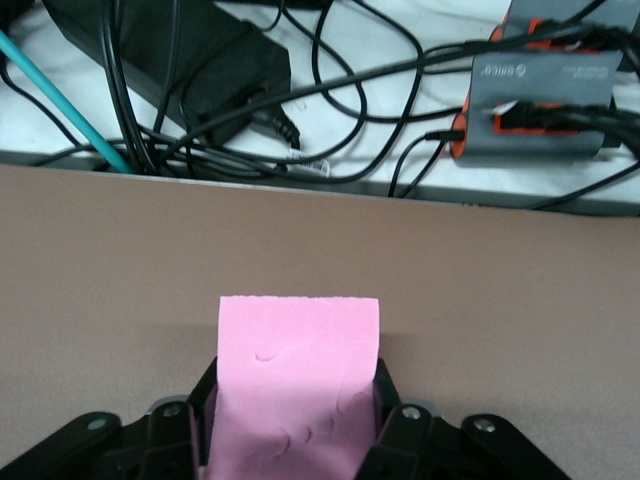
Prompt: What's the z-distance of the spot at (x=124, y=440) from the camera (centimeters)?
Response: 10.8cm

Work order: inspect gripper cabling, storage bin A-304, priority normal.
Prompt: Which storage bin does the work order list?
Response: The work order lists storage bin A-304.

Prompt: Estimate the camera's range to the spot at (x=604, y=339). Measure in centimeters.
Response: 20.9cm

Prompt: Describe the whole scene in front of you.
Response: A black gripper at the bottom of the view has a pink, roughly rectangular item between its fingers, over a plain brownish surface. Beyond that surface is a white area with tangled black cables, a teal cable, a black box-like device and grey devices with orange trim.

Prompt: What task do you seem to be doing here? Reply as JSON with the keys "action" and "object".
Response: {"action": "holding", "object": "pink item"}

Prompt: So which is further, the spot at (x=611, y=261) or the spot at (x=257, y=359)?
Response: the spot at (x=611, y=261)

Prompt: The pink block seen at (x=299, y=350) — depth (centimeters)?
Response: 13.8cm

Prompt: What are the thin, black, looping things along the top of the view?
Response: Black cables

